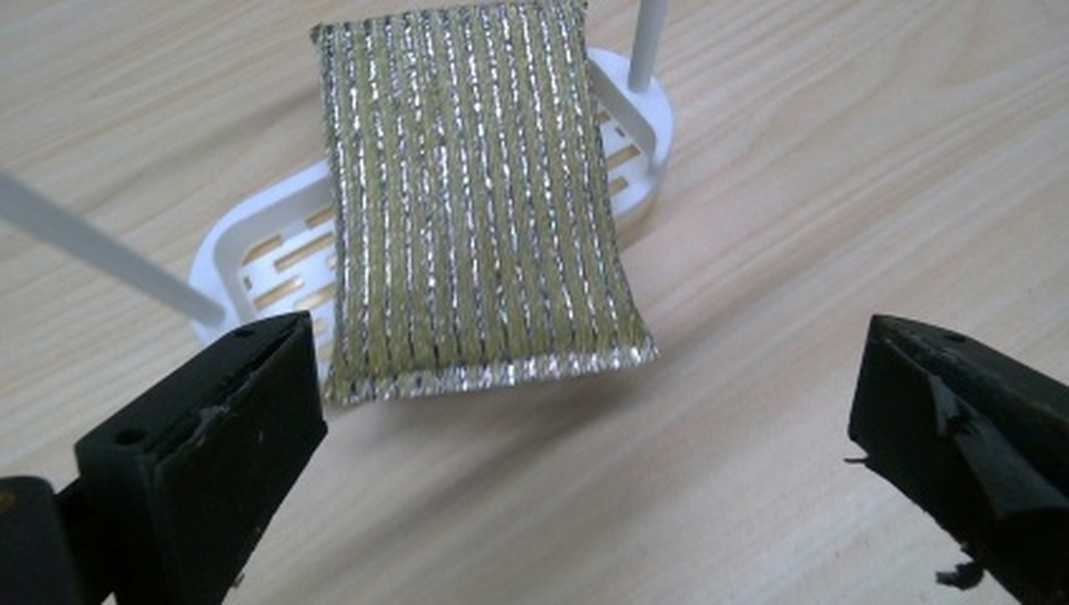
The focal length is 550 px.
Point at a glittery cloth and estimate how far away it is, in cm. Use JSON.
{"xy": [485, 303], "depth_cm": 16.0}
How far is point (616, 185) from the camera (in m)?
0.188
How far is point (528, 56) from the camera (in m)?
0.182
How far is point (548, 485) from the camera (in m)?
0.171
